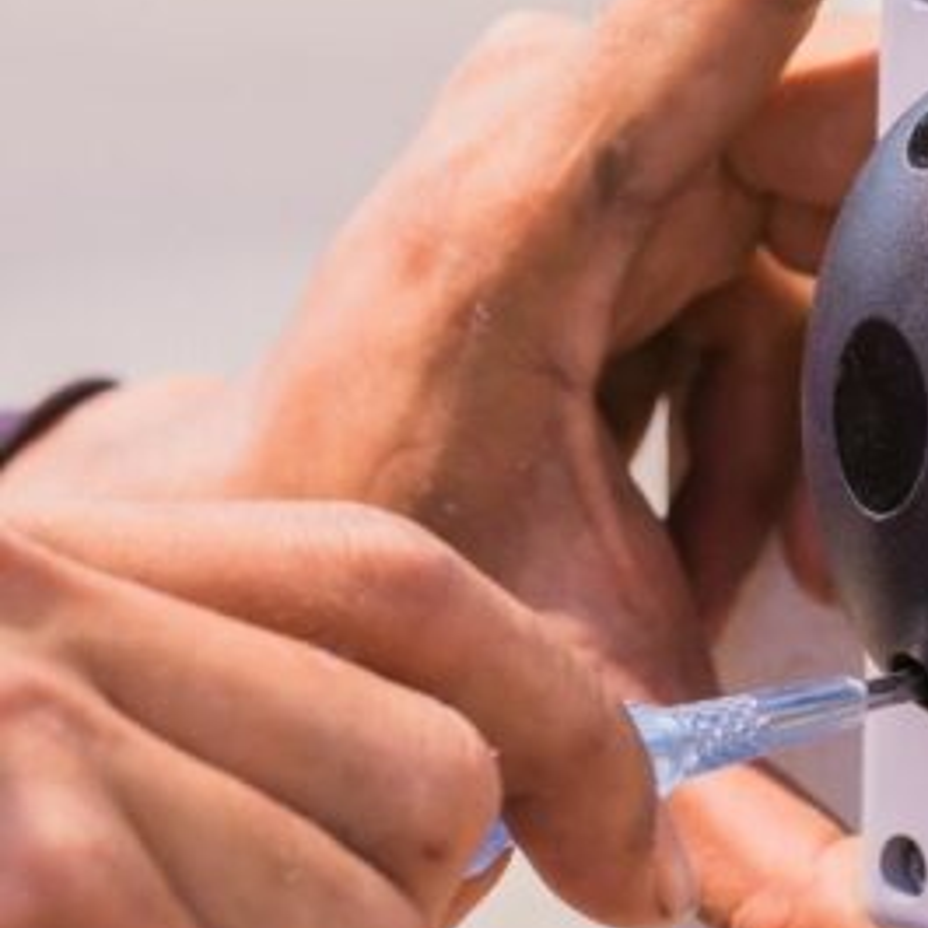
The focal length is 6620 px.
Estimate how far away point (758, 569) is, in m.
0.856
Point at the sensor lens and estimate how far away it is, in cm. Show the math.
Position in the image: (880, 418)
Edges: (877, 316), (884, 516)
Apparent size = sqrt((884 - 877)^2 + (516 - 316)^2) = 200 px
True size: about 2.2 cm
Depth = focal length * true size / apparent size = 6620 * 2.2 / 200 = 72.8 cm
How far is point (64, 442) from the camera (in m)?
0.898
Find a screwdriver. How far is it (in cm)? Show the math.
Position in the image: (740, 733)
Edges: (467, 866), (915, 670)
Apparent size = sqrt((915 - 467)^2 + (866 - 670)^2) = 489 px
True size: about 5.3 cm
Depth = focal length * true size / apparent size = 6620 * 5.3 / 489 = 71.8 cm
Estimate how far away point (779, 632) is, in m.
0.853
